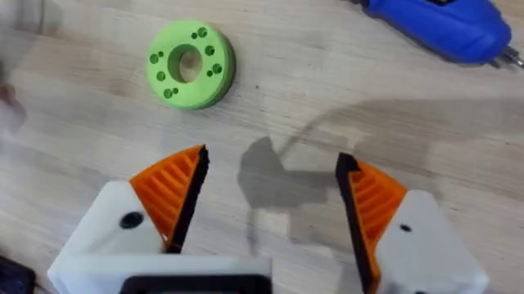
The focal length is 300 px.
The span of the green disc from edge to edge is 8.9 centimetres.
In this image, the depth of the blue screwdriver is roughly 21.5 centimetres.
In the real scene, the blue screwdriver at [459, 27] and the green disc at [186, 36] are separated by 23.0 centimetres, point to point.
